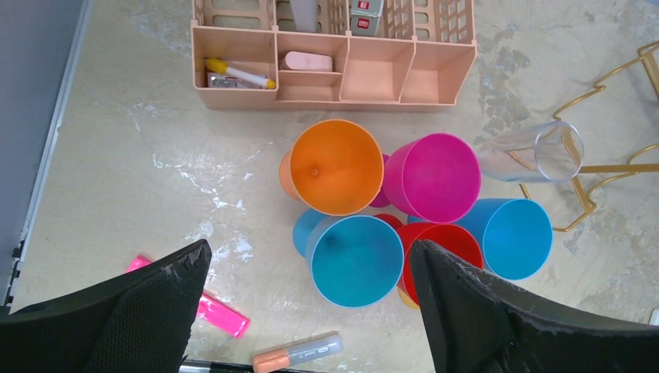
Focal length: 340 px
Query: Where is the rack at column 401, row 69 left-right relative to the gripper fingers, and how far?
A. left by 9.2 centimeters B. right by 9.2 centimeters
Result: B.
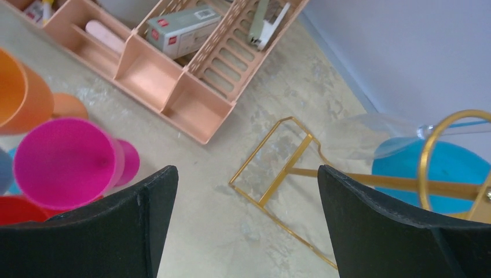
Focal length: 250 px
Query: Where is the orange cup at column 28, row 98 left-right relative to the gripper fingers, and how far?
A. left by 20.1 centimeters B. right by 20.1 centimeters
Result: A.
